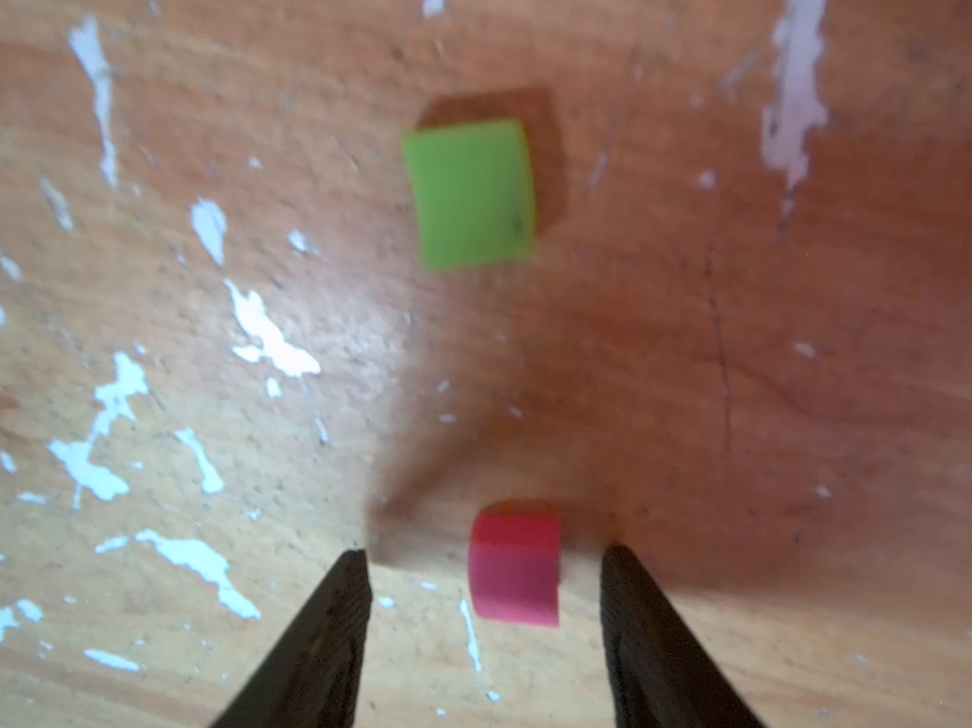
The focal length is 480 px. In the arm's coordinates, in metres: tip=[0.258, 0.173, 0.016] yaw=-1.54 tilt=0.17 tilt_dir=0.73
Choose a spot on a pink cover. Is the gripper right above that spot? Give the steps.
Pink cover: at (515, 570)
Going straight down, the gripper lands at: (489, 576)
Gap right in the picture ≈ 0.005 m
Gap up in the picture ≈ 0.006 m
Picture right, in the arm's axes = (cos(yaw), sin(yaw)) = (cos(-1.54), sin(-1.54)) = (0.031, -1.000)
Picture up, in the arm's axes = (-sin(yaw), cos(yaw)) = (1.000, 0.031)
Move = gap right × picture right + gap up × picture up = 0.005 × (0.031, -1.000) + 0.006 × (1.000, 0.031) = (0.006, -0.005) m
Goal = tip + move = (0.258, 0.173) + (0.006, -0.005) = (0.264, 0.168) m
Distance to move = √(0.006² + (-0.005)²) = 0.008 m
Lined up (within 0.02 m)? 0.008 < 0.02, so yes
